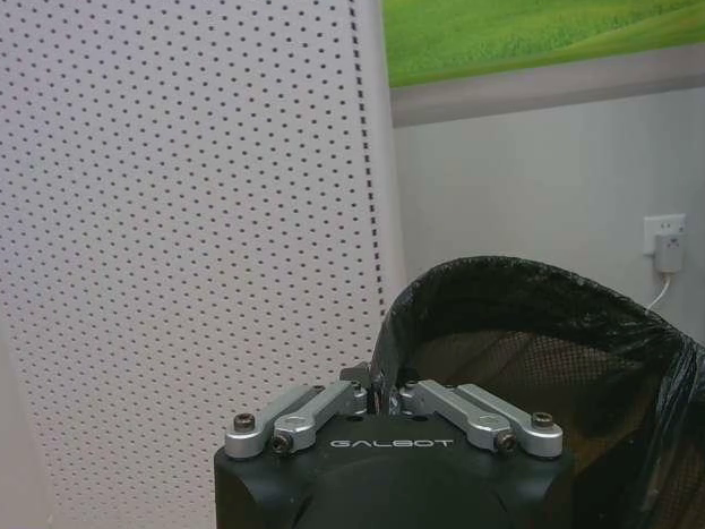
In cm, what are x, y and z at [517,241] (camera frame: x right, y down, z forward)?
(38.3, -5.1, 102.6)

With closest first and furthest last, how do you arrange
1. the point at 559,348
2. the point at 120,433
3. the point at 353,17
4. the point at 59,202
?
the point at 559,348 < the point at 353,17 < the point at 59,202 < the point at 120,433

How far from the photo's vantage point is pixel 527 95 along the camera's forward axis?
962 millimetres

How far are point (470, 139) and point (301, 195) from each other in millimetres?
609

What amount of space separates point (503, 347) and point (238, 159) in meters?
0.372

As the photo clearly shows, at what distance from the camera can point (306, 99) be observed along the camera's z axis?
19.63 inches

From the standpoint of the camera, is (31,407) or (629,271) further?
(629,271)

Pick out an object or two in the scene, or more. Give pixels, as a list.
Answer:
- black mesh wall (523,335)

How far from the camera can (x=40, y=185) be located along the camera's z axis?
55.4 centimetres

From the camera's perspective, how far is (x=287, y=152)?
512 millimetres

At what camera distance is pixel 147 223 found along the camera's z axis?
0.547 metres

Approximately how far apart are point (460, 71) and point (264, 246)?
2.233ft

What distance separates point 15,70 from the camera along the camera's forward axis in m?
0.530

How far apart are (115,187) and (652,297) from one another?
1094 mm

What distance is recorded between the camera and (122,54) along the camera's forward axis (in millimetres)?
512

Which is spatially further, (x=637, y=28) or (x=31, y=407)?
(x=637, y=28)

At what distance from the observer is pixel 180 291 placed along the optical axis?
55.9 centimetres

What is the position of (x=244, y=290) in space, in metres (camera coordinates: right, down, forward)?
(-0.132, 0.033, 0.548)
